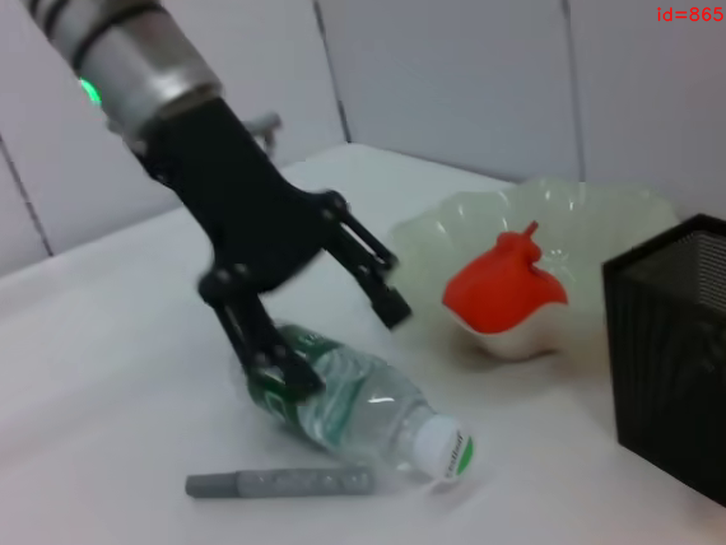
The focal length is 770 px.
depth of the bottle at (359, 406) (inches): 16.7
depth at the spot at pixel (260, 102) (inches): 37.7
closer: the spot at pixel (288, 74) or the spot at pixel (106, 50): spot at pixel (106, 50)
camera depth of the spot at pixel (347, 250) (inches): 16.2
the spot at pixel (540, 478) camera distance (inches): 16.3
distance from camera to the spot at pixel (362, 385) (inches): 16.9
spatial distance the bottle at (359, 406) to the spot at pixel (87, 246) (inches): 21.9
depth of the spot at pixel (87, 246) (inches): 34.4
